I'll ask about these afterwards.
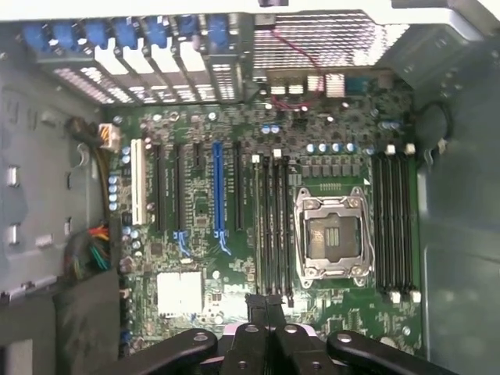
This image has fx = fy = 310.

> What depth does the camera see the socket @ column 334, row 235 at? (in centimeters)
31.5 cm
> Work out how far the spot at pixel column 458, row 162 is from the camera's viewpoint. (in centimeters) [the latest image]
25.7 cm
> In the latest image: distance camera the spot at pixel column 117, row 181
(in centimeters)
31.6 cm
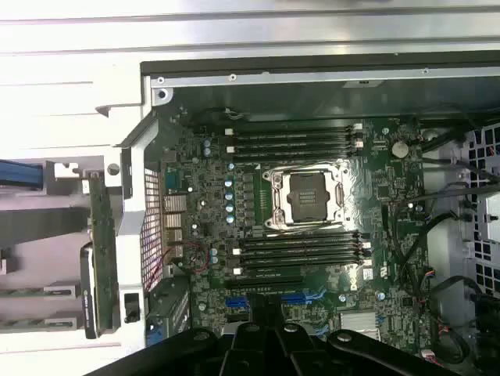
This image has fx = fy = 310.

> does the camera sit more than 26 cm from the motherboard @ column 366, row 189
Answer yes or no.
yes
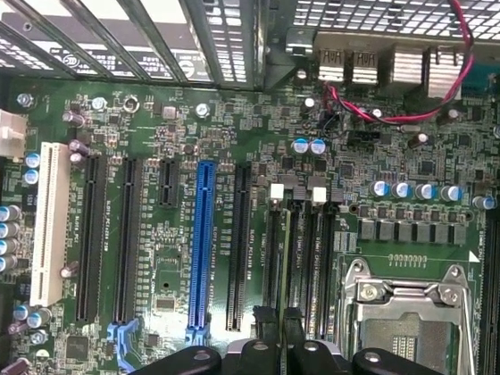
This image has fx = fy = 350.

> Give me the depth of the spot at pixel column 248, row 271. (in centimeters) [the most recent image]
19.6 cm
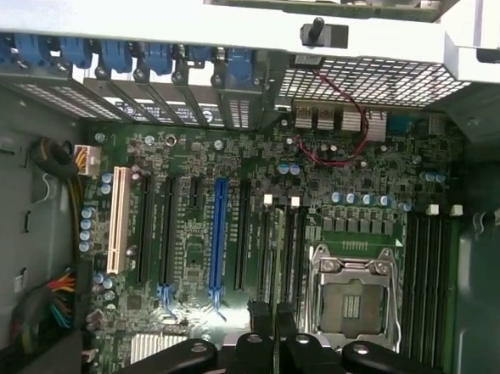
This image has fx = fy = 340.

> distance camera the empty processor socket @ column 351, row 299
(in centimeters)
27.8 cm
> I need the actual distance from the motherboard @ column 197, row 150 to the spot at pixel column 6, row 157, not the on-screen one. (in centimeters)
13.2 cm
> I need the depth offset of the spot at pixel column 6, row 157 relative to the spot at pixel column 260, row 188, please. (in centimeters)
-8.2 cm
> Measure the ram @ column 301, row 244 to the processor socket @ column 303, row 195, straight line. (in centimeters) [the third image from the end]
5.7 cm
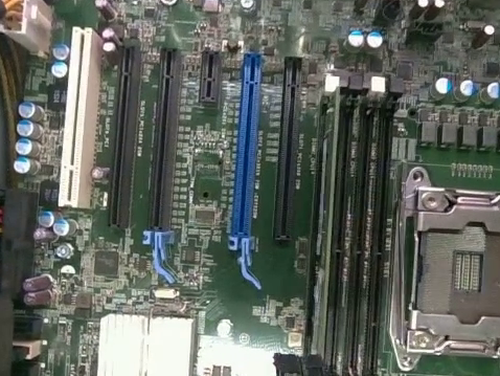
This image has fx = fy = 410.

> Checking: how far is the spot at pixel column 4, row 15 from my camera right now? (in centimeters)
18.4 cm
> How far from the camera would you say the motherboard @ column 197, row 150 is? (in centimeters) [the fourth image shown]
28.3 cm
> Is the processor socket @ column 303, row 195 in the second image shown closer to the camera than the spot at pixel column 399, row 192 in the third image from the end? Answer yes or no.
no
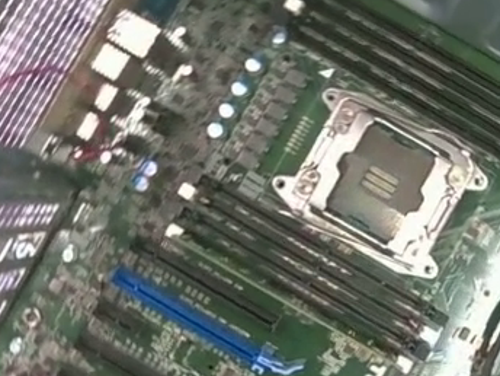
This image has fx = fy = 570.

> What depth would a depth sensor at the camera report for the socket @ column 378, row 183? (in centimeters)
30.8 cm
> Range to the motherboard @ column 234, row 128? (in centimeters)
32.2 cm
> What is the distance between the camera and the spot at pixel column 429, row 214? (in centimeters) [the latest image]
30.2 cm
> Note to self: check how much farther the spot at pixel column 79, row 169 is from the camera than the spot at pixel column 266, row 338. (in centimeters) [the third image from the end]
13.9 cm
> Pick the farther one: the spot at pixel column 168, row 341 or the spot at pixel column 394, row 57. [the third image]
the spot at pixel column 168, row 341
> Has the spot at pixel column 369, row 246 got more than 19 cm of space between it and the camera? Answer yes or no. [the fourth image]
yes
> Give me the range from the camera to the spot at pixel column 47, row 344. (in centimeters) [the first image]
19.9 cm
